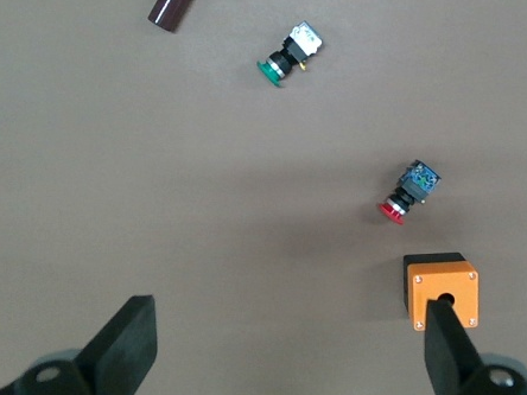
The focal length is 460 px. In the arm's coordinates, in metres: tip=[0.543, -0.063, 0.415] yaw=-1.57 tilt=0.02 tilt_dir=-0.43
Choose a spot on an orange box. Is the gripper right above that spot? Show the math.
Orange box: pixel (438, 275)
Spot straight below the gripper: (310, 155)
Error right in the picture ≈ 0.150 m
Error up in the picture ≈ -0.138 m
Picture right, in the arm's axes = (cos(yaw), sin(yaw)) = (cos(-1.57), sin(-1.57)) = (0.001, -1.000)
Picture up, in the arm's axes = (-sin(yaw), cos(yaw)) = (1.000, 0.001)
Move = error right · picture right + error up · picture up = 0.150 · (0.001, -1.000) + (-0.138) · (1.000, 0.001) = (-0.138, -0.150) m
Target = tip + move = (0.543, -0.063) + (-0.138, -0.150) = (0.405, -0.213) m
Distance to move = √((-0.138)² + (-0.150)²) = 0.204 m
Lined up (within 0.02 m)? 0.204 ≥ 0.02, so no
